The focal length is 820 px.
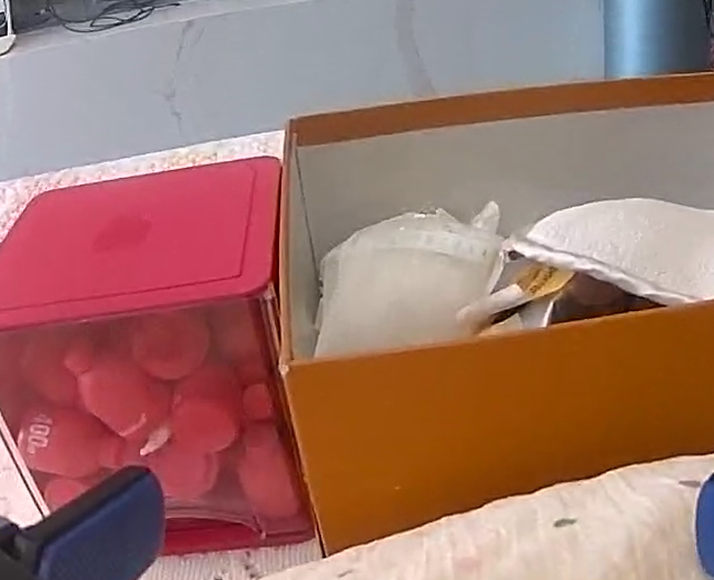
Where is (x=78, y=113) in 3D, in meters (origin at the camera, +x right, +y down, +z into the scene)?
(-0.630, -0.391, 1.772)

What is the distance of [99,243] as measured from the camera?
29.4 cm

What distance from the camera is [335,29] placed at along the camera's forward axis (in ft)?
5.721

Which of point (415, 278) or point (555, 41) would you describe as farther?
point (555, 41)

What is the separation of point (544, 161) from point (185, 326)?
0.714ft

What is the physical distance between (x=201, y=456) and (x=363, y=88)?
1.615m

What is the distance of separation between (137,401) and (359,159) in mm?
175

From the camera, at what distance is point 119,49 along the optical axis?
1.715 meters

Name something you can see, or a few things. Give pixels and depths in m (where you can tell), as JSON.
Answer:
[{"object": "open orange box", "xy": [670, 387], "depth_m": 0.221}, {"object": "red cube container", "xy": [136, 353], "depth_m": 0.267}, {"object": "cream dotted cloth", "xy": [614, 576]}]

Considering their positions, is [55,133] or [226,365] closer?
[226,365]

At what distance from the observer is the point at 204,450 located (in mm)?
283

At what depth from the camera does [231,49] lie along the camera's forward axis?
1742 millimetres

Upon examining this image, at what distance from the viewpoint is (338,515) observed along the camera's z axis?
0.240 metres

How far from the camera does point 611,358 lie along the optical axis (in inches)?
8.44

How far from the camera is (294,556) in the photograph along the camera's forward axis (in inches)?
11.48

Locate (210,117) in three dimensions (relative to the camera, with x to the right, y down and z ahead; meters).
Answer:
(-0.329, -0.382, 1.811)

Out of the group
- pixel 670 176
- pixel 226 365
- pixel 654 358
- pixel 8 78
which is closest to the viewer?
pixel 654 358

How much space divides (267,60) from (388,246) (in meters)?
1.515
